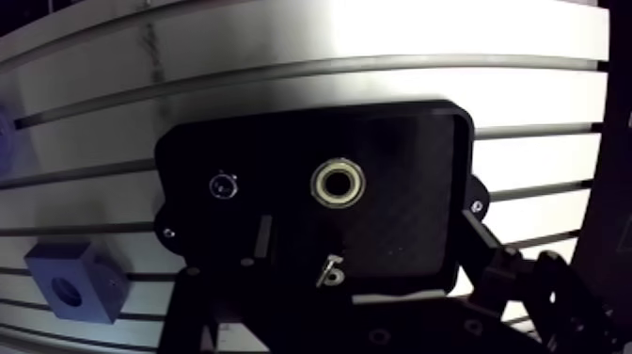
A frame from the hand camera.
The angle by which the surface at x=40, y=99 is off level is 0°.
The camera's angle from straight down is 24°.
